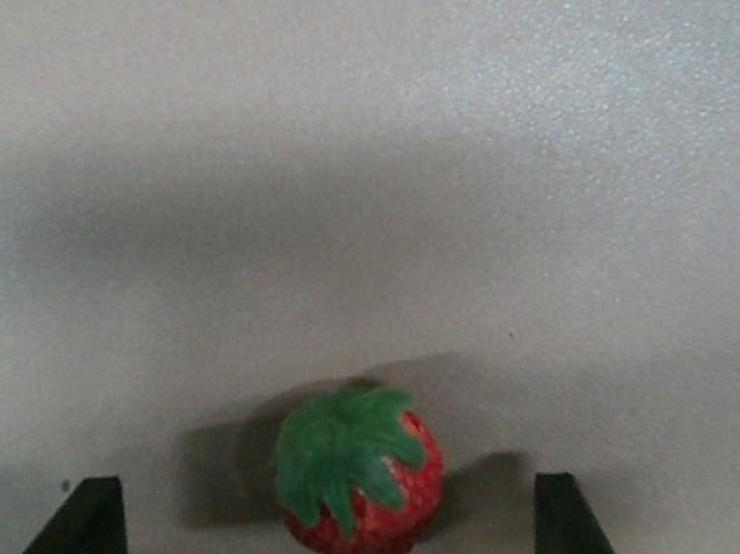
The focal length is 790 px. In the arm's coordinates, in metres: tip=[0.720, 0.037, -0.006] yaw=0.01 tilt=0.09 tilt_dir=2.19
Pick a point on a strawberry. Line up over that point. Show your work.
Strawberry: at (361, 465)
Going straight down, the gripper lands at: (330, 495)
Offset right in the image ~ 0.008 m
Offset up in the image ~ 0.014 m
Image right, in the arm's axes = (cos(yaw), sin(yaw)) = (cos(0.01), sin(0.01)) = (1.000, 0.010)
Image up, in the arm's axes = (-sin(yaw), cos(yaw)) = (-0.010, 1.000)
Move = offset right * image right + offset up * image up = 0.008 * (1.000, 0.010) + 0.014 * (-0.010, 1.000) = (0.008, 0.014) m
New position = tip + move = (0.720, 0.037) + (0.008, 0.014) = (0.728, 0.051) m
Length of the move = sqrt(0.008**2 + 0.014**2) = 0.016 m
Lined up to begin with (within 0.02 m)? 0.016 < 0.02, so yes
